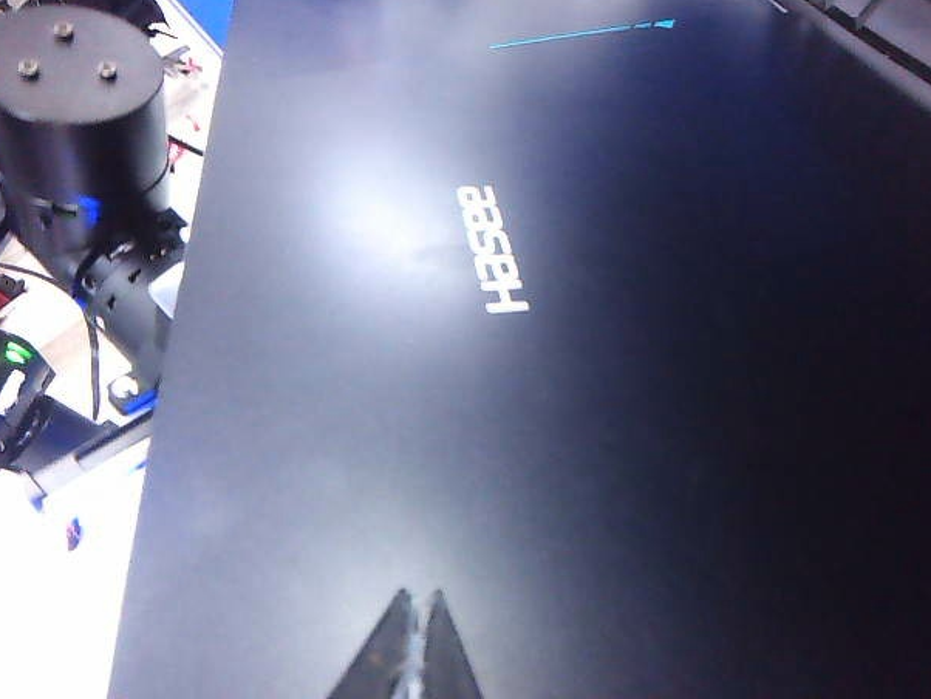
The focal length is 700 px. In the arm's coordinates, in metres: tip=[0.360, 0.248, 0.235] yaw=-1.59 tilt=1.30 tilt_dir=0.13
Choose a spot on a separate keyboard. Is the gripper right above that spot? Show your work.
Separate keyboard: at (894, 3)
Going straight down, the gripper lands at: (507, 656)
Error right in the picture ≈ 0.134 m
Error up in the picture ≈ 0.256 m
Picture right, in the arm's axes = (cos(yaw), sin(yaw)) = (cos(-1.59), sin(-1.59)) = (-0.019, -1.000)
Picture up, in the arm's axes = (-sin(yaw), cos(yaw)) = (1.000, -0.019)
Move = error right × picture right + error up × picture up = 0.134 × (-0.019, -1.000) + 0.256 × (1.000, -0.019) = (0.253, -0.139) m
New position = tip + move = (0.360, 0.248) + (0.253, -0.139) = (0.613, 0.109) m
Length of the move = √(0.253² + (-0.139)²) = 0.289 m
Lined up (within 0.02 m)? 0.289 ≥ 0.02, so no
